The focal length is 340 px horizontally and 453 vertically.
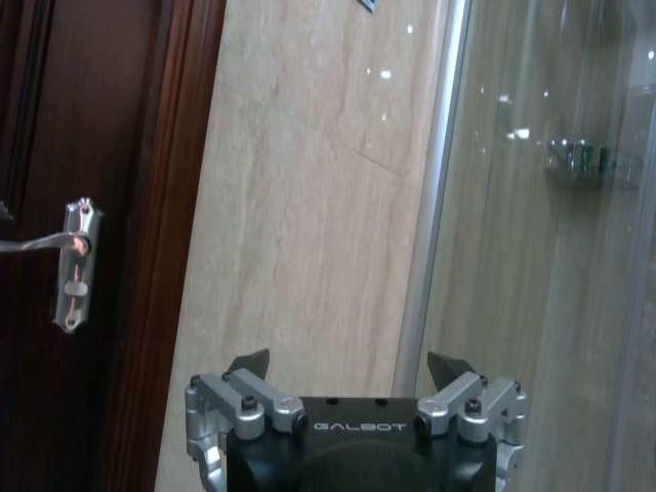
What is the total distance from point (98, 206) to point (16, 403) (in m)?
0.225

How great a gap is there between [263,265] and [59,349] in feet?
0.983

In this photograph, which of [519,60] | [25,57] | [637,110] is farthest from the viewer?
[519,60]

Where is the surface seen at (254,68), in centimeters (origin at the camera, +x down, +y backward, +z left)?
(-21.2, -51.9, 12.2)

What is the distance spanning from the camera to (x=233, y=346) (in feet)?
1.733

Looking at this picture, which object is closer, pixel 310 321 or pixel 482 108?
pixel 310 321

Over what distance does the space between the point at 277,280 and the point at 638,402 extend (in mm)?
556

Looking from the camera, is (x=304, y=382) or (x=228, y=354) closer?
(x=228, y=354)

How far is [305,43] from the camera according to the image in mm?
569

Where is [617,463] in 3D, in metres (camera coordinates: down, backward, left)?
(0.235, -0.484, -0.416)

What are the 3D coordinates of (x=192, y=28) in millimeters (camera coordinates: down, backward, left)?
(-224, -448, 190)

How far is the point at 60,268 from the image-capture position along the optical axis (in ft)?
1.507

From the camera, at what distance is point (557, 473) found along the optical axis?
53.4 cm

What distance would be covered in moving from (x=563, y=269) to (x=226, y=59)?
60.8 centimetres

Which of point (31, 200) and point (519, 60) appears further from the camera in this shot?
point (519, 60)

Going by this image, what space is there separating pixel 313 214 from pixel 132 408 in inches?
13.69

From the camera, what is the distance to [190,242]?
46.1 centimetres

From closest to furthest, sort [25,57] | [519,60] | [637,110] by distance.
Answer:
[25,57]
[637,110]
[519,60]

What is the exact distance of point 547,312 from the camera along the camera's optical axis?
57.8cm

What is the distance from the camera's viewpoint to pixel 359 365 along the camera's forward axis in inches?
27.37

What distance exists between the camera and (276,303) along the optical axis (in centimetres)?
56.9

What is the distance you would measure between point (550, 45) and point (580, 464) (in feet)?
1.843

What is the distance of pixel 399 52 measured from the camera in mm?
703
